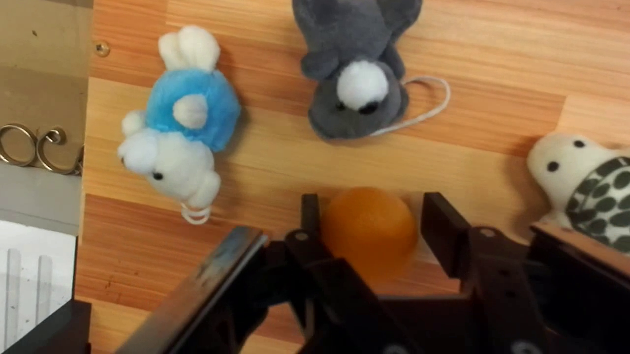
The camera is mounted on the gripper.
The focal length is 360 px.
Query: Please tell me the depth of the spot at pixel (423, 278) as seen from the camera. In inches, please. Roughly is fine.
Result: around 8 inches
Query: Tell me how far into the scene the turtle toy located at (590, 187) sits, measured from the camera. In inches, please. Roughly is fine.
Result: around 6 inches
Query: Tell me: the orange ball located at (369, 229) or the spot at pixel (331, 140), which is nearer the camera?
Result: the orange ball located at (369, 229)
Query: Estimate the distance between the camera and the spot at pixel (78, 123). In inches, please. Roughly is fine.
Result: around 12 inches
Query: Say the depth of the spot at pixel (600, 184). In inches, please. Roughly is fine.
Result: around 6 inches
